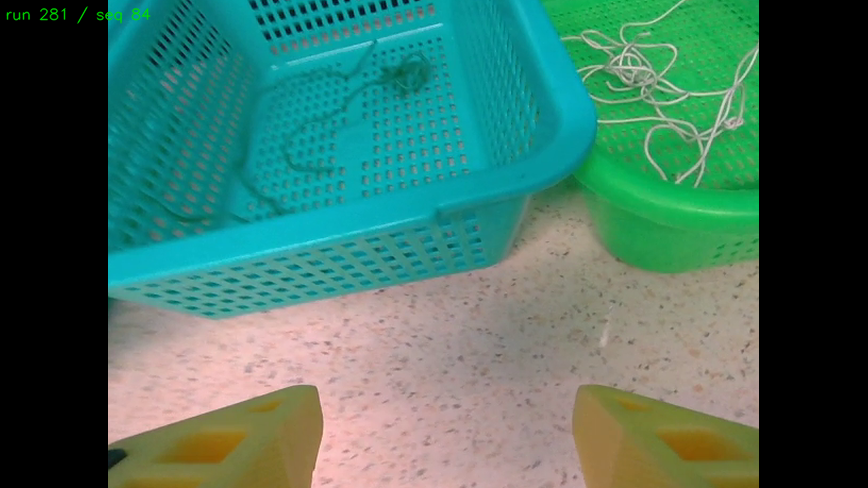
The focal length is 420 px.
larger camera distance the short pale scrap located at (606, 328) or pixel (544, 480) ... the short pale scrap located at (606, 328)
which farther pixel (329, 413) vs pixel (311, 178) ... pixel (311, 178)
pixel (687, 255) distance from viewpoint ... 19.4 centimetres
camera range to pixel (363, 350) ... 23.1 centimetres
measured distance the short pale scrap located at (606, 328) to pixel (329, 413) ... 15.1 centimetres
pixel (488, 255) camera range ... 21.9 centimetres
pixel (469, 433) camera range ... 19.6 centimetres
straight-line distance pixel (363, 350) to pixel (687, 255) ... 17.2 centimetres
